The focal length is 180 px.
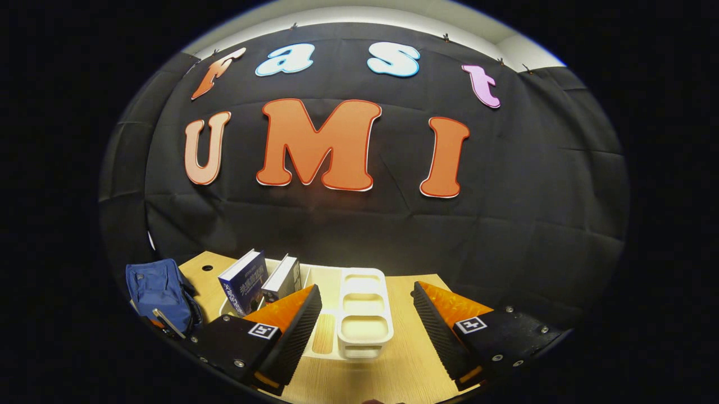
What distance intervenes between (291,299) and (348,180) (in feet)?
1.353

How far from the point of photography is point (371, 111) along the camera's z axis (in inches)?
17.19

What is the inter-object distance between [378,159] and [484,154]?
0.382 metres

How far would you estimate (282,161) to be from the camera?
1.541 ft

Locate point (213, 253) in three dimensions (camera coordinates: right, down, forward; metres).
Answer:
(-0.715, 0.256, 0.618)

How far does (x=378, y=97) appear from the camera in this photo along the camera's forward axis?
434 millimetres

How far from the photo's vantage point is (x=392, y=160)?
482 mm

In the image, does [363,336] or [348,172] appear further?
[348,172]

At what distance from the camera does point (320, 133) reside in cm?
44.6

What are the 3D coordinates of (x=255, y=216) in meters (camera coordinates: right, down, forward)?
(-0.358, 0.037, 0.535)

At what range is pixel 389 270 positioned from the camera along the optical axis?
613 mm

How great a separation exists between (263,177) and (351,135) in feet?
0.983

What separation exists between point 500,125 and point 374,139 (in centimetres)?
51.6

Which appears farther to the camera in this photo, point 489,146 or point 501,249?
point 501,249

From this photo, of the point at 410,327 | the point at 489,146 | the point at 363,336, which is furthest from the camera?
the point at 489,146

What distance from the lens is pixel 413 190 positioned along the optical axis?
0.510m

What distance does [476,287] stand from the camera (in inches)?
25.04

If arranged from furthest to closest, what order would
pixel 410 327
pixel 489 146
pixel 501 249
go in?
pixel 501 249 > pixel 489 146 > pixel 410 327

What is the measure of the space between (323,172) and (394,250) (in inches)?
14.27

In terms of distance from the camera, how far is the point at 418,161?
0.486 meters

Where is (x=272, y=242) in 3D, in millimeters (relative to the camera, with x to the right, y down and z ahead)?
(-316, 145, 572)

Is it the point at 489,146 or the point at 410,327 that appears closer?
the point at 410,327

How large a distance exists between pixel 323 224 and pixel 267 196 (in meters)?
0.206
